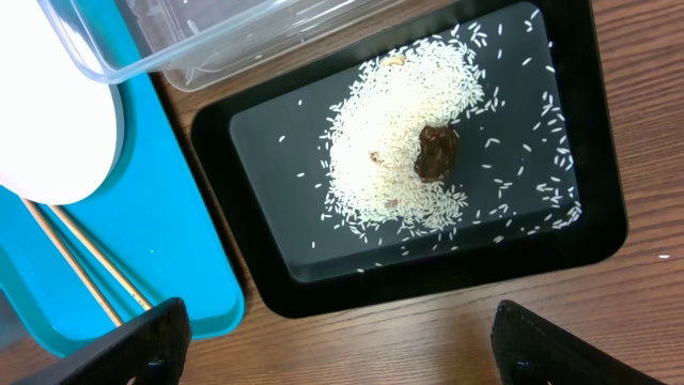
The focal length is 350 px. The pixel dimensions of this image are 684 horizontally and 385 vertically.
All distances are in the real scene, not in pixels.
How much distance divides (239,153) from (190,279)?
0.151 metres

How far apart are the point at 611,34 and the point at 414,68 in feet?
0.412

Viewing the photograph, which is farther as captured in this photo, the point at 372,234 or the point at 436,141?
the point at 372,234

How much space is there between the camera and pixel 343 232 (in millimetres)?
303

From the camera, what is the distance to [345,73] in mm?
261

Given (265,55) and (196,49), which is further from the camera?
(265,55)

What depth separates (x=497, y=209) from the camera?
269 millimetres

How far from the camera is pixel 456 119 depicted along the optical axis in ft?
0.835

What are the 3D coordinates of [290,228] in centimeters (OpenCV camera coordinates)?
(-4.4, 3.4, 31.3)

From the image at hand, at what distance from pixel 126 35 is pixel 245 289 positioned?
0.246 metres

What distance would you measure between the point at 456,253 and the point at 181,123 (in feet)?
0.863

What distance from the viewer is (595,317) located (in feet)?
0.910

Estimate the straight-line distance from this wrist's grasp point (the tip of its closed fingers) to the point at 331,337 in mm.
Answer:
268

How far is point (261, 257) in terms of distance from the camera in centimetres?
31.1

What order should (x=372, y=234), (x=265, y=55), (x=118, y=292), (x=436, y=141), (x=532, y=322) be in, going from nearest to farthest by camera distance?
1. (x=532, y=322)
2. (x=436, y=141)
3. (x=265, y=55)
4. (x=372, y=234)
5. (x=118, y=292)

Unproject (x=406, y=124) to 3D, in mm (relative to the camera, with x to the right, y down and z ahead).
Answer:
(51, -50, 260)

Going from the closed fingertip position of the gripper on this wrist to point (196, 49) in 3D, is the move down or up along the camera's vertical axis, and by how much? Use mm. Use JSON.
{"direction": "up", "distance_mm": 109}

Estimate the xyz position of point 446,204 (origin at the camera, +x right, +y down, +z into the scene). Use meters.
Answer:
(0.085, 0.011, 0.276)

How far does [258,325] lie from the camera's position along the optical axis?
0.355m

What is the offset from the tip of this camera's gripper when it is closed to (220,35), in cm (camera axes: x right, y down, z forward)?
(-6.0, -11.4, 8.1)

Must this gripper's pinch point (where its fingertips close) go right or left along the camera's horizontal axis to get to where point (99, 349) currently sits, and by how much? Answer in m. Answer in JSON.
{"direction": "left", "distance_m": 0.045}

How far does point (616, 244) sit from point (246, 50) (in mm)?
305

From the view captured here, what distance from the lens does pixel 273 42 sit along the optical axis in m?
0.263

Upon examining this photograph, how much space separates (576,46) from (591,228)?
13.0 centimetres

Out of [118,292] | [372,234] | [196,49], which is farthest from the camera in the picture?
[118,292]

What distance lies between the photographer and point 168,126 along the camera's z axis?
11.72 inches
